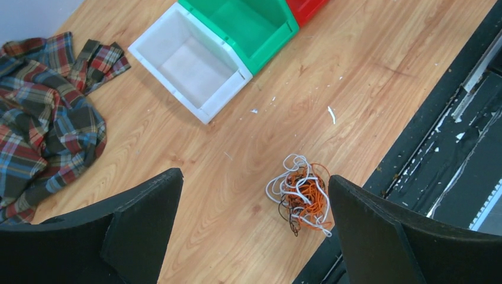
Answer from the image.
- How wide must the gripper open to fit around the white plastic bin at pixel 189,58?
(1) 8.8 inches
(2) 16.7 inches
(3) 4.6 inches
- (3)
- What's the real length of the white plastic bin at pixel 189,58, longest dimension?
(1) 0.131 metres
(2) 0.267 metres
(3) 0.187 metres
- (3)
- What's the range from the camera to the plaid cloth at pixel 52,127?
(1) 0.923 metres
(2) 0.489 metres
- (2)
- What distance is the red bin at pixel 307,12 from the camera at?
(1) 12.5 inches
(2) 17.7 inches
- (2)
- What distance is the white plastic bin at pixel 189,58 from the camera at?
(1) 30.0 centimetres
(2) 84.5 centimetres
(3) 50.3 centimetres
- (3)
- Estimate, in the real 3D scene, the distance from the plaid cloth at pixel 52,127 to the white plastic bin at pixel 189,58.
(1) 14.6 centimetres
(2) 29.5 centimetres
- (2)
